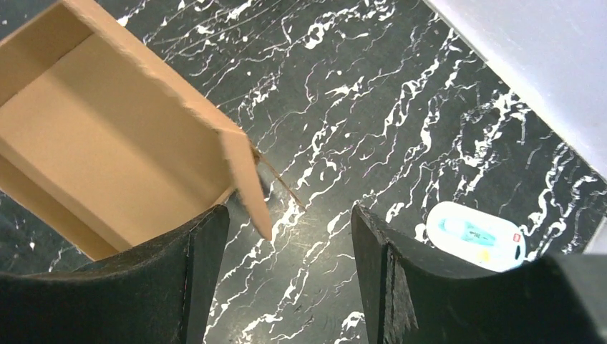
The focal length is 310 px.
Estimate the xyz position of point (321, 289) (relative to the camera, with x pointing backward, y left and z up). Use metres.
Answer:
(-0.395, -0.022, -0.145)

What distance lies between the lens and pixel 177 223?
36.8 cm

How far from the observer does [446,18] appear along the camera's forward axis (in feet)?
1.601

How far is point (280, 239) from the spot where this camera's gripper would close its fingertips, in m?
0.251

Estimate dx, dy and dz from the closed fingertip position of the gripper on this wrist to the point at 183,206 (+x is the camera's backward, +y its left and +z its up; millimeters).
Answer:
(-223, 137, -19)

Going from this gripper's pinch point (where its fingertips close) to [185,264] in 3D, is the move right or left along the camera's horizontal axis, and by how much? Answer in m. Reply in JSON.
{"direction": "left", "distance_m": 0.028}

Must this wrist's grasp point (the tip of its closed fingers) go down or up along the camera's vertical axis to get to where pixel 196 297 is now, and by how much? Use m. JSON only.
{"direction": "down", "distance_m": 0.024}

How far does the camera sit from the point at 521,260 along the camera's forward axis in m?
0.459

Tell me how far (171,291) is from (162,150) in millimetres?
325

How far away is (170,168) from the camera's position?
37.4cm

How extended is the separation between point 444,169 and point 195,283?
0.428m

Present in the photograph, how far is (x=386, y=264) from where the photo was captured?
0.091 m

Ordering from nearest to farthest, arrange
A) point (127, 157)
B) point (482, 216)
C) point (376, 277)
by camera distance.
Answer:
point (376, 277) → point (127, 157) → point (482, 216)

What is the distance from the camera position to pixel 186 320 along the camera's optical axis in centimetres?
9.6

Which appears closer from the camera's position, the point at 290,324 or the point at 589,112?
the point at 290,324

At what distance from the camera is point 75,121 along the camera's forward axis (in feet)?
1.175

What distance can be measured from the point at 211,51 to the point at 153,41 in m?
0.071

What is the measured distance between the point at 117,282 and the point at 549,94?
24.41 inches

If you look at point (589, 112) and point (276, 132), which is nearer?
point (276, 132)

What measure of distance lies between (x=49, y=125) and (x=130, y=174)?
0.345ft

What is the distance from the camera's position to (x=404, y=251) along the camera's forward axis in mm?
87

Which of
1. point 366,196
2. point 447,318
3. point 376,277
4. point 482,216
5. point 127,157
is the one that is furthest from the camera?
point 482,216

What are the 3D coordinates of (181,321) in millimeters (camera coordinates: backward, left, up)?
(-92, 37, -44)

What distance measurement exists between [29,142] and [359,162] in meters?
0.395

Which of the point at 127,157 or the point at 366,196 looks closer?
the point at 127,157

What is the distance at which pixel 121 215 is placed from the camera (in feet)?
1.170

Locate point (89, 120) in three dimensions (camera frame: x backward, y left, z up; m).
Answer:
(-0.361, 0.252, 0.064)
